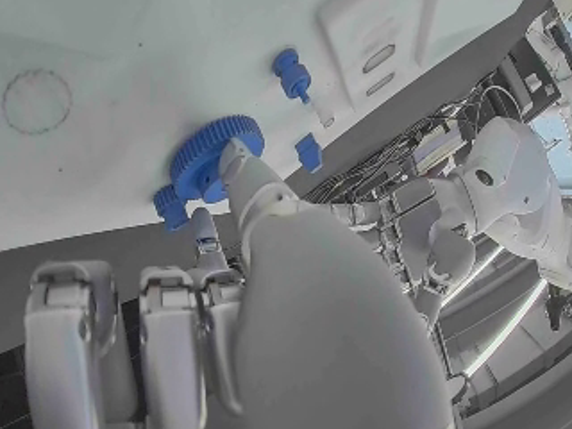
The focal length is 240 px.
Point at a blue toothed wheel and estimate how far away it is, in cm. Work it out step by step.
Location: (193, 174)
Endpoints: (181, 197), (248, 117)
Size in pixels = √((248 − 181)² + (197 − 117)²) = 104 px
Actual size ≈ 5.4 cm
Depth = focal length × actual size / size in pixels = 240 × 5.4 / 104 = 12.5 cm
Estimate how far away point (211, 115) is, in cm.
11.1
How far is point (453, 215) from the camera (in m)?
0.209
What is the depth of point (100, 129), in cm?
7.6
